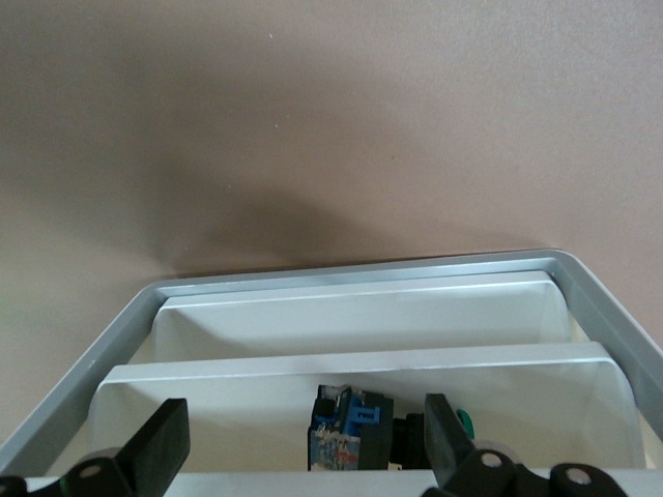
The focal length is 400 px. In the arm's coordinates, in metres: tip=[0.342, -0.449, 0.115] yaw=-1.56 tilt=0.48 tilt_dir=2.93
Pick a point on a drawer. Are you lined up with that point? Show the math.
Drawer: at (363, 357)
Going straight down, the gripper lands at: (309, 404)
Offset right in the picture: about 0.021 m
Offset up in the picture: about -0.009 m (measured parallel to the ground, though from here the point appears above the landing spot)
Picture right, in the arm's axes = (cos(yaw), sin(yaw)) = (cos(-1.56), sin(-1.56)) = (0.011, -1.000)
Picture up, in the arm's axes = (-sin(yaw), cos(yaw)) = (1.000, 0.011)
Move = offset right * picture right + offset up * picture up = 0.021 * (0.011, -1.000) + (-0.009) * (1.000, 0.011) = (-0.009, -0.021) m
Target = tip + move = (0.342, -0.449) + (-0.009, -0.021) = (0.333, -0.470) m
Distance to move = sqrt((-0.009)^2 + (-0.021)^2) = 0.023 m
Lined up (within 0.02 m)? 0.023 >= 0.02, so no
